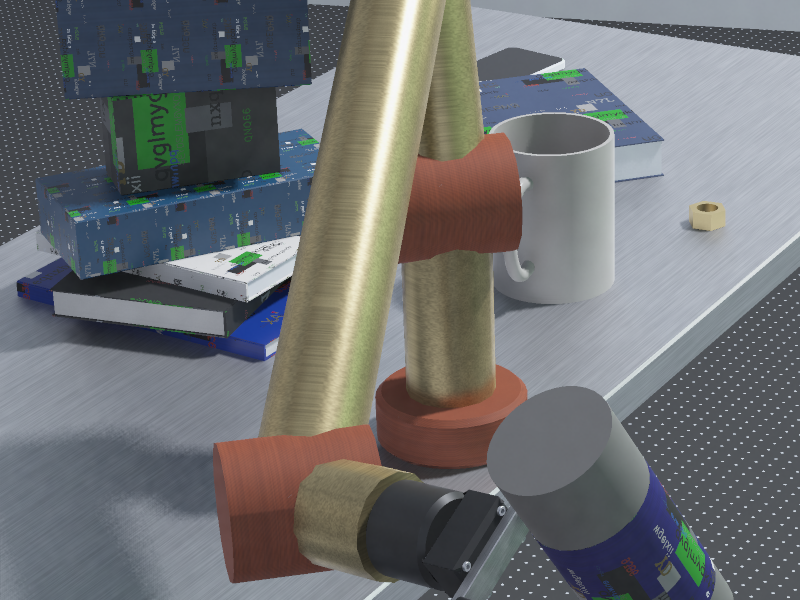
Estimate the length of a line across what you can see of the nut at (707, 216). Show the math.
True size ~ 2.8 cm
Opposite edges: (689, 216), (725, 216)
Size in pixels = 725 - 689 = 36 px
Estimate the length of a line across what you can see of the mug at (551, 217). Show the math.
True size ~ 14.5 cm
Opposite edges: (551, 112), (551, 303)
Size in pixels = 303 - 112 = 191 px
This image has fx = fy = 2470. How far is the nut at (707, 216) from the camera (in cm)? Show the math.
Depth = focal length * true size / size in pixels = 2470 * 2.8 / 36 = 192.1 cm
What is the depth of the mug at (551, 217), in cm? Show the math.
Depth = focal length * true size / size in pixels = 2470 * 14.5 / 191 = 187.5 cm
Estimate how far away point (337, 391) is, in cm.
130.8
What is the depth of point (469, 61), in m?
1.520
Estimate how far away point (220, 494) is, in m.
1.296
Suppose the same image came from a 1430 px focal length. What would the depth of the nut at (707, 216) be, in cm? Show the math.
Depth = focal length * true size / size in pixels = 1430 * 2.8 / 36 = 111.2 cm
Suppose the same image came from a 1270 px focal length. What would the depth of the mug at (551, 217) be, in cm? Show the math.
Depth = focal length * true size / size in pixels = 1270 * 14.5 / 191 = 96.4 cm
